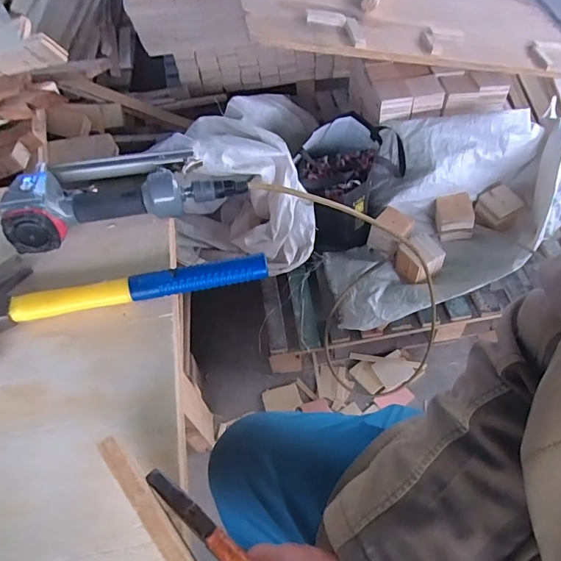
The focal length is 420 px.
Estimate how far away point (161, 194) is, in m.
0.525
